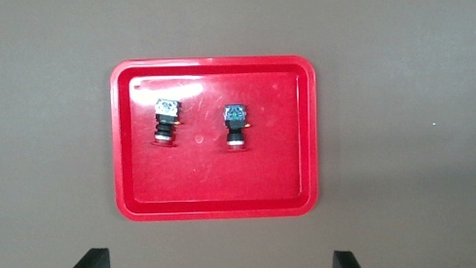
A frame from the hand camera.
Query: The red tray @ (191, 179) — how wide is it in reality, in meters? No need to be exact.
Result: Somewhere near 0.33 meters.
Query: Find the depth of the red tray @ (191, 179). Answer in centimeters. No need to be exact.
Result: Close to 65 centimeters.
